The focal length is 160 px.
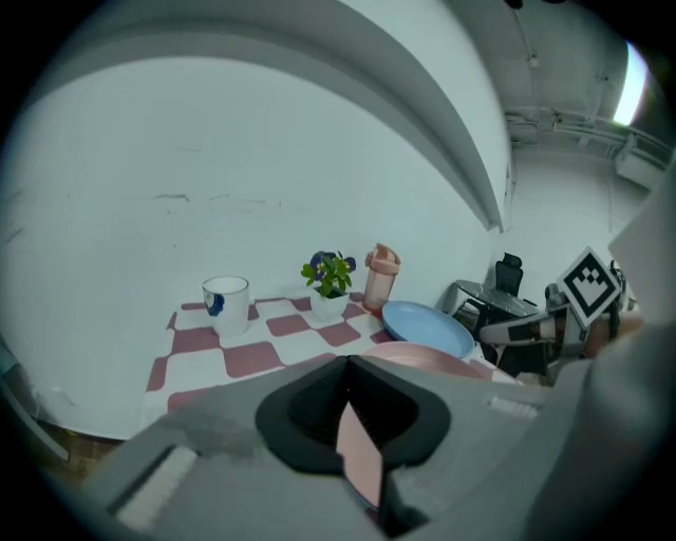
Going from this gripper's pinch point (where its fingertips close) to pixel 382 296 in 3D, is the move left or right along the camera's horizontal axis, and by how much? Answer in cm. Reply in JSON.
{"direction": "right", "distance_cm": 10.8}

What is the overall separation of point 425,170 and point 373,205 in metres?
0.36

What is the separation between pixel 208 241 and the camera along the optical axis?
0.28 m

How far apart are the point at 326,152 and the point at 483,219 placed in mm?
1810

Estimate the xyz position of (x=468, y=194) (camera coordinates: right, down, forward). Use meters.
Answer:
(0.935, -0.577, 0.917)

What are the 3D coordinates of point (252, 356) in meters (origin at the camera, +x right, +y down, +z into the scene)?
(-0.139, 0.131, 0.215)

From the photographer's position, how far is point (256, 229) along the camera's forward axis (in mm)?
329

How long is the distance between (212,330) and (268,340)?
10.9 cm

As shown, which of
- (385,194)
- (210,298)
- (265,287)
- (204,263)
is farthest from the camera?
(385,194)

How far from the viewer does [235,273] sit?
1.076 ft

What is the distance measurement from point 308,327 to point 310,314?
0.159 feet

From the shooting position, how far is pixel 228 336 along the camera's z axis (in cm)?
23.1

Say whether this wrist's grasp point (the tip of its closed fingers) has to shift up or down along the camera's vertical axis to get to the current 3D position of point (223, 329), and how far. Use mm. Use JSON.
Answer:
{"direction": "down", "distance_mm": 39}

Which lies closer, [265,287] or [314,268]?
[314,268]

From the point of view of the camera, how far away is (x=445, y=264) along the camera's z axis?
0.95 m

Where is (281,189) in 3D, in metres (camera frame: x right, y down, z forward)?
(-0.138, -0.193, 0.330)

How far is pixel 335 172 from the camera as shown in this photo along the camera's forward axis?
15.13 inches

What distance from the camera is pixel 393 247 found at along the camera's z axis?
0.60 meters

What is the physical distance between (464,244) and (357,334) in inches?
50.15

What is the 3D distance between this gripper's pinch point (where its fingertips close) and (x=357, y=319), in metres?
0.29

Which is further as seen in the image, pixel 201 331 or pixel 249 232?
pixel 249 232

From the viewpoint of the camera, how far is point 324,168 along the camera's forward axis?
0.36 m

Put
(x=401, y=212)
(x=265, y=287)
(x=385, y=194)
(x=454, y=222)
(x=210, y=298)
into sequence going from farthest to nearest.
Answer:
(x=454, y=222) → (x=401, y=212) → (x=385, y=194) → (x=265, y=287) → (x=210, y=298)

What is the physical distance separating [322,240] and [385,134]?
41.9cm

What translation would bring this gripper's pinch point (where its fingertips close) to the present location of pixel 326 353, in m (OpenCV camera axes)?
(-0.033, 0.088, 0.151)

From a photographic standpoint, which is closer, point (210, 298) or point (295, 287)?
point (210, 298)

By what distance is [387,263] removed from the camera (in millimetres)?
395
